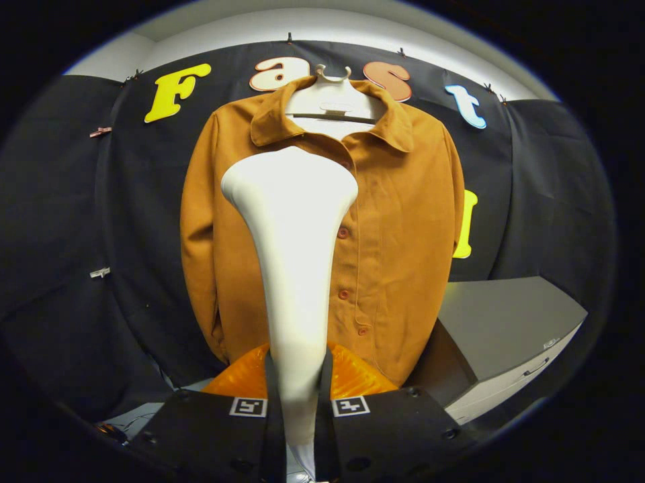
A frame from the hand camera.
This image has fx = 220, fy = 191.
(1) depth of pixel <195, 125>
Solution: Somewhere near 57.6 cm.
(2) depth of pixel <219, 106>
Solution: Somewhere near 57.2 cm.
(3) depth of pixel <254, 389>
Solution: Somewhere near 7.4 cm.
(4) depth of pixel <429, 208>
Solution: Somewhere near 29.2 cm.
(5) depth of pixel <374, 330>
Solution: Somewhere near 31.3 cm.
